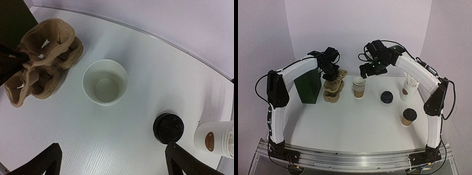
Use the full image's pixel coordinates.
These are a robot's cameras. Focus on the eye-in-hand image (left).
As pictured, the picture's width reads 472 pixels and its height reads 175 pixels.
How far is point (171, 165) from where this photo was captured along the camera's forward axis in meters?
0.080

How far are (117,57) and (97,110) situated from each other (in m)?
0.183

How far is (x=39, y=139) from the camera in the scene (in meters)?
0.329

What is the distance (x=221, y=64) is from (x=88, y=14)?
623 mm

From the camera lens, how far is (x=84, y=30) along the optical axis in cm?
43.6

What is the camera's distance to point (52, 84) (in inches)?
12.14

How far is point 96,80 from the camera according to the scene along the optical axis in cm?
30.9

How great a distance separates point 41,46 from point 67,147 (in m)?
0.287

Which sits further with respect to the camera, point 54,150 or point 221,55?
point 221,55

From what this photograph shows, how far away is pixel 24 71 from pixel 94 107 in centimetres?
21.8

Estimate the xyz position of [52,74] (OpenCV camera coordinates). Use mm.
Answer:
(-181, -39, 336)

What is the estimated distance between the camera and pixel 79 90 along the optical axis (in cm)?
37.5

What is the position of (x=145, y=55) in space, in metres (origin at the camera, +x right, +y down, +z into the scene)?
(0.106, -0.111, 0.414)

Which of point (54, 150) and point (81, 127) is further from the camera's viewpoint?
point (81, 127)

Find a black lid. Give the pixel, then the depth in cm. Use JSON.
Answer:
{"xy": [168, 127], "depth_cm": 31.5}

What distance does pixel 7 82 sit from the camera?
21.0cm

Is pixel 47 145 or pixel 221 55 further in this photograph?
pixel 221 55

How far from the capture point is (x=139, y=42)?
42.7 centimetres
